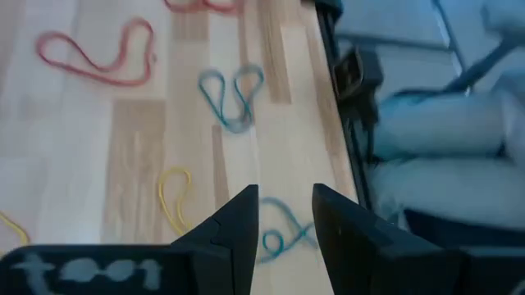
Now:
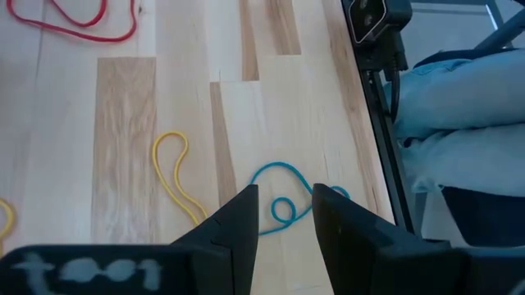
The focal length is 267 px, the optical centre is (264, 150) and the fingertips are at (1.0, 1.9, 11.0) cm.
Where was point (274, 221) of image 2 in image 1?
[264, 251]
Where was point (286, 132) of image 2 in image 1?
[278, 172]
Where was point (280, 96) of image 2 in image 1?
[273, 140]
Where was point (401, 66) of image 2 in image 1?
[375, 120]
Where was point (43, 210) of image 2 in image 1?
[54, 235]
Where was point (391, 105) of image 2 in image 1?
[367, 152]
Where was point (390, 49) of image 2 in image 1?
[367, 106]
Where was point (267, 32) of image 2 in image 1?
[263, 84]
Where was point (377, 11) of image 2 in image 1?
[357, 75]
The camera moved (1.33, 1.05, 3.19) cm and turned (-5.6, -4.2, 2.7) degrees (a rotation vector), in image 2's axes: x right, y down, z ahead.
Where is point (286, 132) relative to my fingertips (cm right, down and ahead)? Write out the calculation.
Match in image 1: (278, 172)
Lens distortion: small
Corrected for the turn = (278, 172) rotated by (5.6, 4.2, -2.7) degrees = (298, 145)
Parallax in y = 145 − 132 = 13 px
Pixels from centre = 145 − 150 = -5 px
Depth = (focal length × move down − pixels from centre × move ahead) ÷ parallax = (267 × 1.05 − (-5) × 3.19) ÷ 13 = (280.35 − (-15.95)) ÷ 13 = 296.3 ÷ 13 = 22.8 cm
Right of the camera = (x − centre x) × depth ÷ focal length = (286 − 264) × 22.8 ÷ 267 = 1.9 cm
Down from the camera = (y − centre y) × depth ÷ focal length = (132 − 150) × 22.8 ÷ 267 = -1.5 cm
From the fingertips = (right, down, depth) − fingertips = (1.9, -1.5, 22.8) − (1.0, 1.9, 11.0) = (0.9, -3.4, 11.8) cm
Is that point where the fingertips would close? no
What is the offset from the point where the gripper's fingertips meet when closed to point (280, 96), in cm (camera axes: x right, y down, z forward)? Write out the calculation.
Match in image 1: (273, 140)
Lens distortion: small
Corrected for the turn = (273, 140) rotated by (5.6, 4.2, -2.7) degrees = (292, 113)
Parallax in y = 113 − 96 = 17 px
Pixels from centre = 113 − 150 = -37 px
Depth = (focal length × move down − pixels from centre × move ahead) ÷ parallax = (267 × 1.05 − (-37) × 3.19) ÷ 17 = (280.35 − (-118.03)) ÷ 17 = 398.38 ÷ 17 = 23.4 cm
Right of the camera = (x − centre x) × depth ÷ focal length = (280 − 264) × 23.4 ÷ 267 = 1.4 cm
Down from the camera = (y − centre y) × depth ÷ focal length = (96 − 150) × 23.4 ÷ 267 = -4.7 cm
From the fingertips = (right, down, depth) − fingertips = (1.4, -4.7, 23.4) − (1.0, 1.9, 11.0) = (0.4, -6.6, 12.4) cm
Is that point where the fingertips would close? no
